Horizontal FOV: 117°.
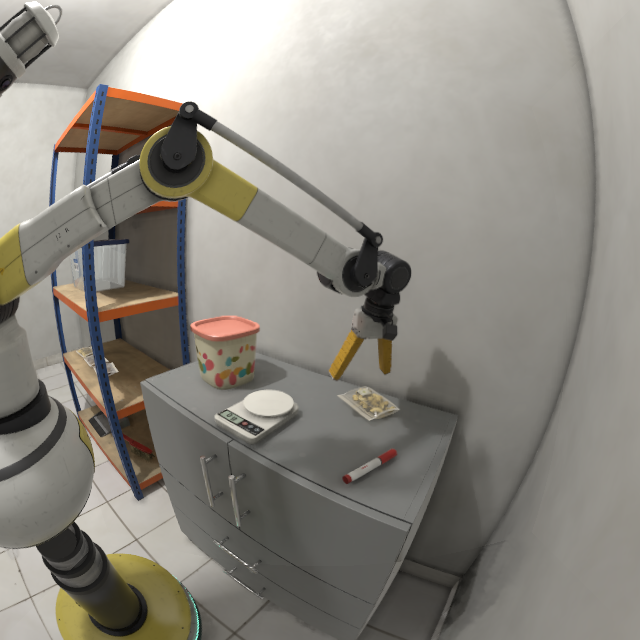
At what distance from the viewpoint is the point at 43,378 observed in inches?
81.26

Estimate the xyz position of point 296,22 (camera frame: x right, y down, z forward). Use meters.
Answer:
(-0.082, -1.041, 0.744)

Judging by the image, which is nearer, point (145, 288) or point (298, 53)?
point (298, 53)

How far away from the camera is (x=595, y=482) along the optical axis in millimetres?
274

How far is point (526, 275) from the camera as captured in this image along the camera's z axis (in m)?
0.607

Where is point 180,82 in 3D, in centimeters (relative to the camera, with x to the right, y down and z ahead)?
(-67.6, -115.0, 110.7)

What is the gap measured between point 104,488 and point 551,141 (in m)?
2.195

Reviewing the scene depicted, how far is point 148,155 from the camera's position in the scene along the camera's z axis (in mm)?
325

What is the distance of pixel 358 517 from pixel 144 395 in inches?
27.31

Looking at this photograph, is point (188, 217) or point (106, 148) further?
point (106, 148)

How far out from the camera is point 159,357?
61.94 inches

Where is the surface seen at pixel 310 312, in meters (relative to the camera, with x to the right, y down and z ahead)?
(-0.029, -0.023, 0.955)

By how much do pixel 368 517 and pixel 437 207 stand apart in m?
0.678

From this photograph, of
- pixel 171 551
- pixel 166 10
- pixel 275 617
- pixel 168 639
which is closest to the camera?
pixel 168 639

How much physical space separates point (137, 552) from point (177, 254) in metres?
1.299

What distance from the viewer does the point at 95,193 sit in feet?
1.128

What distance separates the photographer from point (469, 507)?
77.7 centimetres

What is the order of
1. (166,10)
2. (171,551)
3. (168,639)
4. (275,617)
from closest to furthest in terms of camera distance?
(168,639)
(275,617)
(171,551)
(166,10)

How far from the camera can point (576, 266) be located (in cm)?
53.4

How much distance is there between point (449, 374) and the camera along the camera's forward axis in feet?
2.479

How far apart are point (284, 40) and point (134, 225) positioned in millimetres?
1245

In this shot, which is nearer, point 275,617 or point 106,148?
point 275,617

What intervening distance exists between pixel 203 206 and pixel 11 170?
249.1 cm
